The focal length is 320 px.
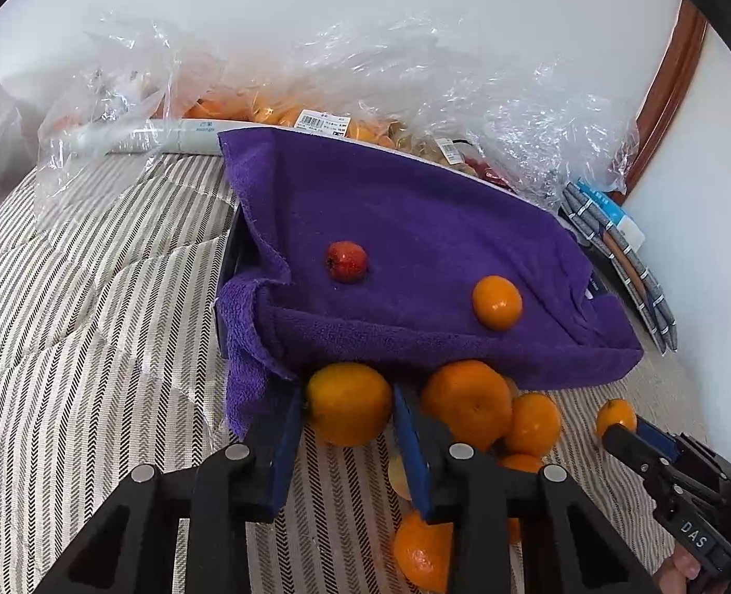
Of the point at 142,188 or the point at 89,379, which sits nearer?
the point at 89,379

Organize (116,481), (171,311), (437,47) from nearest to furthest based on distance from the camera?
(116,481) < (171,311) < (437,47)

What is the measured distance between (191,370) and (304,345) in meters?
0.056

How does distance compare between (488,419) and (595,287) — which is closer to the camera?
(488,419)

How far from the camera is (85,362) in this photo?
0.338 feet

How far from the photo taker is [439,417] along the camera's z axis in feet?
0.396

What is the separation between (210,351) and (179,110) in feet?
0.773

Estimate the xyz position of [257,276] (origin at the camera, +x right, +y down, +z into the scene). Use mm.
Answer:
(-46, -9, 131)

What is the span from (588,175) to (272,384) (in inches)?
17.24

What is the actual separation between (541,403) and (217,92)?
41.5 cm

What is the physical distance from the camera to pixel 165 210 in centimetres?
18.6

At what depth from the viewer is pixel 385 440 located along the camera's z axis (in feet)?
0.434

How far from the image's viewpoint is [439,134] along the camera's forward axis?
0.344 m

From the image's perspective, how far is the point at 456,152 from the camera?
1.174 ft

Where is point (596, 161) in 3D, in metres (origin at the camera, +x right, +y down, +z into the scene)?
(0.291, -0.171, 0.296)

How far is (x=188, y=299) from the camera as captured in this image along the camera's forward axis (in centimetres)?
14.7

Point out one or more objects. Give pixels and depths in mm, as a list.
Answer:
- purple-towel-lined tray [457,344]: 134 mm
- small red fruit [347,261]: 172 mm
- tangerine [497,303]: 182 mm

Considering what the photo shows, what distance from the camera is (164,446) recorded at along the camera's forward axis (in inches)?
3.84
